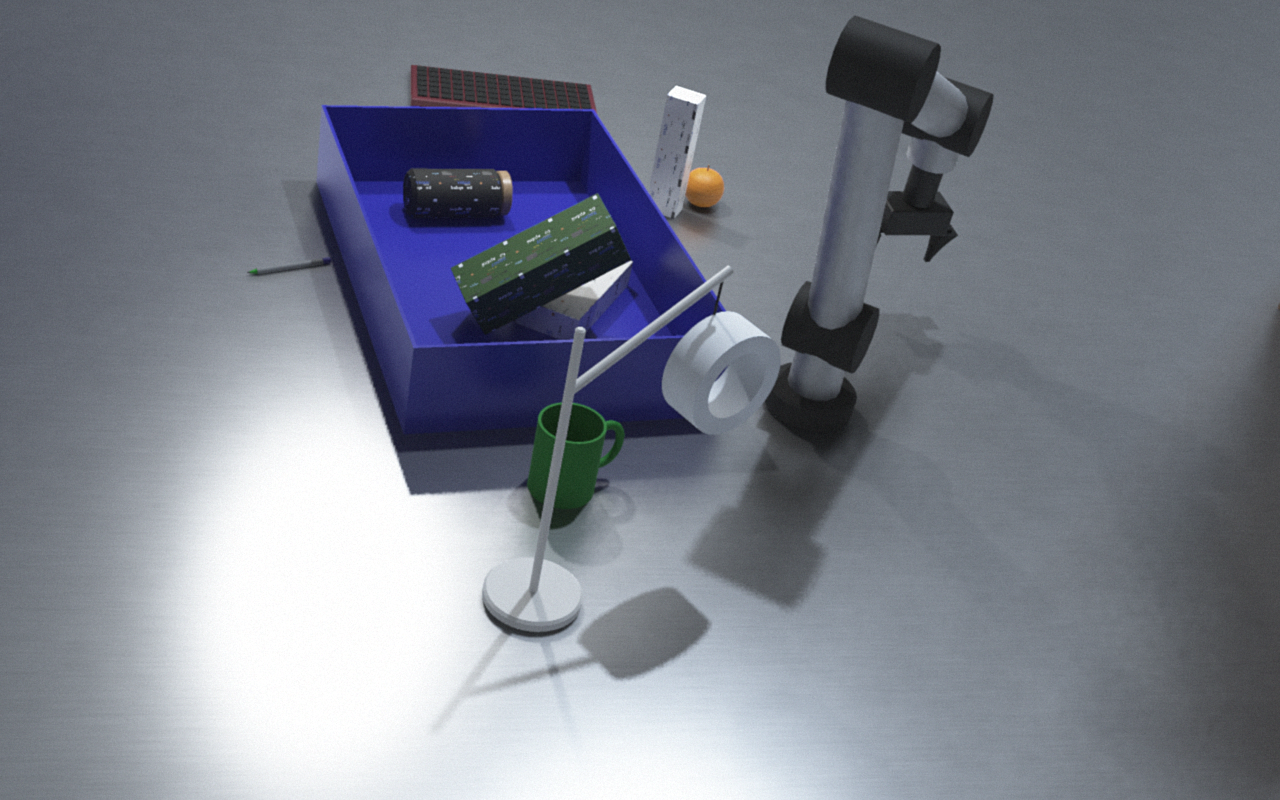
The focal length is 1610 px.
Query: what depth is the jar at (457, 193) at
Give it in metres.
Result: 2.23 m
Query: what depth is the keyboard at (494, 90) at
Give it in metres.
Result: 2.61 m
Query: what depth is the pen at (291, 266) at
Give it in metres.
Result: 2.09 m
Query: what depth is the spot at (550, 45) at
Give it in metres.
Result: 2.85 m
